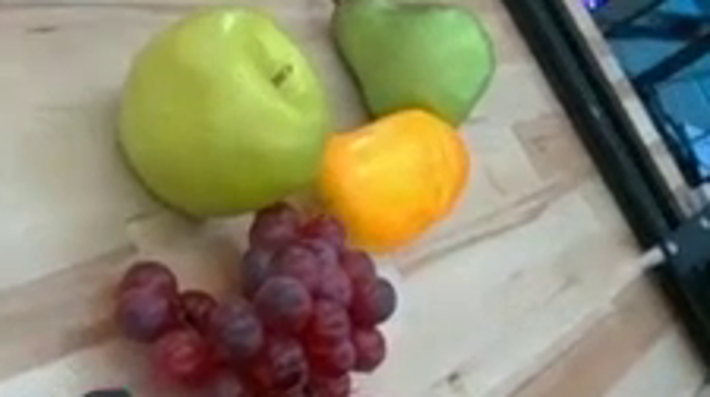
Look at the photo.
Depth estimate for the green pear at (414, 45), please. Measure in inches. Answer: Approx. 20.2 in
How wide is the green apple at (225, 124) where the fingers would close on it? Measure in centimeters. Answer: Approx. 7.5 cm
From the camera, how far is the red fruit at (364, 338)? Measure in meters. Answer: Approx. 0.373 m
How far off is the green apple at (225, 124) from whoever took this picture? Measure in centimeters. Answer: Approx. 35.9 cm
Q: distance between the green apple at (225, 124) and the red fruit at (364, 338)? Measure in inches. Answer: Approx. 3.6 in
